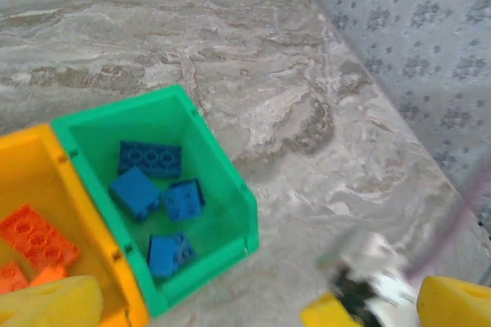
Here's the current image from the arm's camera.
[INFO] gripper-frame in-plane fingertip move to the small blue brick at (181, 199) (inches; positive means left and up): (2.9, -3.2)
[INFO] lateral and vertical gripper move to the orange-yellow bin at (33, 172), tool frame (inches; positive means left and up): (7.9, -1.9)
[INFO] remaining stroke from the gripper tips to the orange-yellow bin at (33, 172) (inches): 7.3
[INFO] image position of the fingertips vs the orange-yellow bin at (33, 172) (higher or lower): lower
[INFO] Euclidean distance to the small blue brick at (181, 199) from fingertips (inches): 8.9
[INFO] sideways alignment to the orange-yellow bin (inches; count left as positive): 7.9
